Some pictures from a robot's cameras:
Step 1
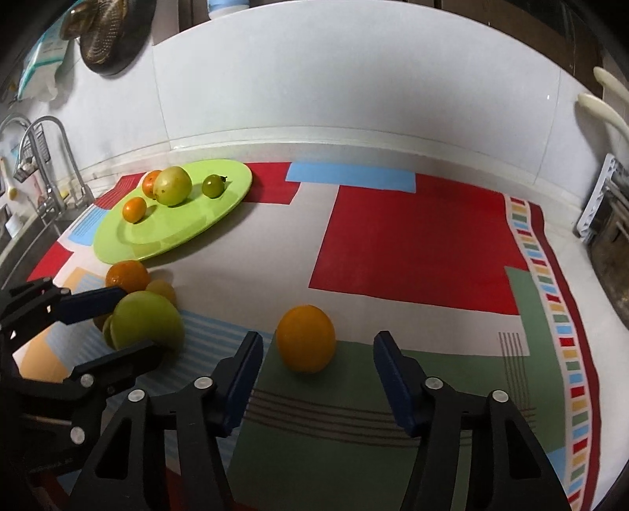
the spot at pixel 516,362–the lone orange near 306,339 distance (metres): 0.149
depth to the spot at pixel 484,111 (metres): 0.196
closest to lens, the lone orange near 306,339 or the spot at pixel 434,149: lone orange near 306,339
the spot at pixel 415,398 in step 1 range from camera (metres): 0.068
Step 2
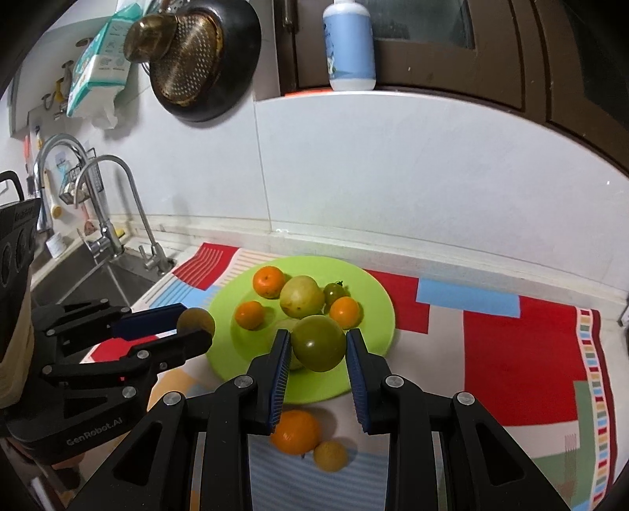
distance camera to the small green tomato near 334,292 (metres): 0.277
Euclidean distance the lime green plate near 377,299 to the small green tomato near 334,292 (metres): 0.052
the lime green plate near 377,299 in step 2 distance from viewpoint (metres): 0.277
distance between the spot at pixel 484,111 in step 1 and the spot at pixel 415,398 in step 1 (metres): 0.322
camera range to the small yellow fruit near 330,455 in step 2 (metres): 0.141
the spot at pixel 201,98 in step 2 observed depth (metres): 0.240
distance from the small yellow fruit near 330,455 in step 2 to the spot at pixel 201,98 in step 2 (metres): 0.419
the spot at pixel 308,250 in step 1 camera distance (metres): 0.199
